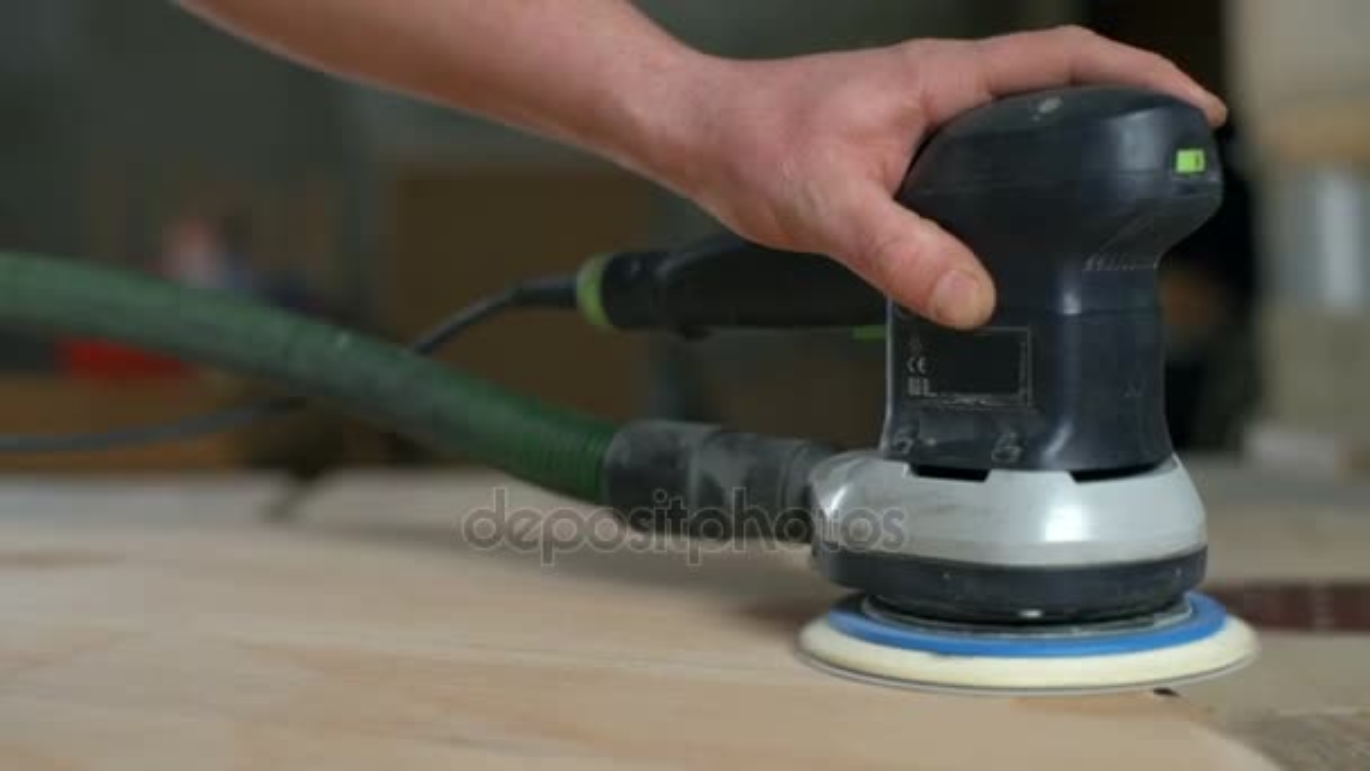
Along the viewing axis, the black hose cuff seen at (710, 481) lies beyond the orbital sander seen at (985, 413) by 12.9 centimeters.
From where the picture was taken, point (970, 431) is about 79.7 centimeters away.
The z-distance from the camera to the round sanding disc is 77.4 centimeters.
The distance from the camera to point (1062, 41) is 80.4 centimeters.
